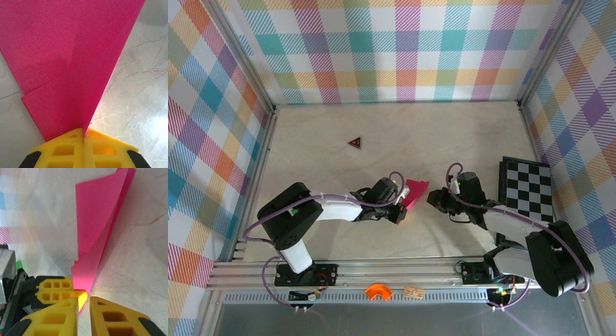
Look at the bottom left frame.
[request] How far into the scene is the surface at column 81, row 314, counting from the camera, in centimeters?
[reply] Close to 21.0 cm.
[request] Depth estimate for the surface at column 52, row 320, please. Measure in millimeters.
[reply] That's 73 mm.
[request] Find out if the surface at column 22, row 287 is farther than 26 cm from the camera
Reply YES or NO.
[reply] NO.
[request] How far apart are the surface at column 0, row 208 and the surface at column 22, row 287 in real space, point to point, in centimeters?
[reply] They're about 65.5 cm apart.
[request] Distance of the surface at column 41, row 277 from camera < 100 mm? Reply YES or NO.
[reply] NO.
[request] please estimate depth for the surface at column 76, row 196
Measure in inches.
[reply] The depth is 7.2 in.
